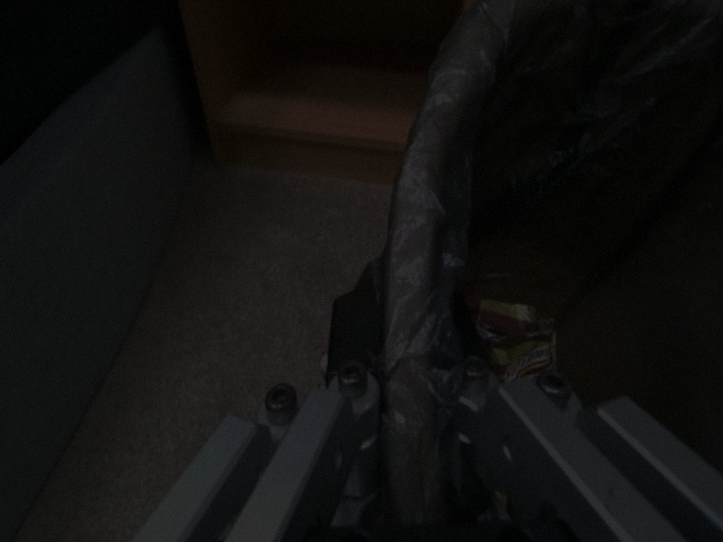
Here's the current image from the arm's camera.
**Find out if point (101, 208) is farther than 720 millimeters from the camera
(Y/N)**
N

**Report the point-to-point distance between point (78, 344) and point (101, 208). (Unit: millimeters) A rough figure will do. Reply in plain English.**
Measured in 3D, the distance from point (78, 344) to point (101, 208) is 110 millimeters.

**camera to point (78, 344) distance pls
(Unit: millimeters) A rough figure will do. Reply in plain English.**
Judging by eye, point (78, 344) is 380 millimeters from the camera.

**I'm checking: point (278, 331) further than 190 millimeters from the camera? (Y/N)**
Y

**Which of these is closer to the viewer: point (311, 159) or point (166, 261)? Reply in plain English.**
Weighing point (311, 159) against point (166, 261) for camera distance, the nearer is point (166, 261).

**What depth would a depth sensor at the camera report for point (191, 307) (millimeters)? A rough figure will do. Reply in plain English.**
Judging by eye, point (191, 307) is 482 millimeters from the camera.

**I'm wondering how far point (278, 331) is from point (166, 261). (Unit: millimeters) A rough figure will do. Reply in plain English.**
Point (166, 261) and point (278, 331) are 192 millimeters apart.

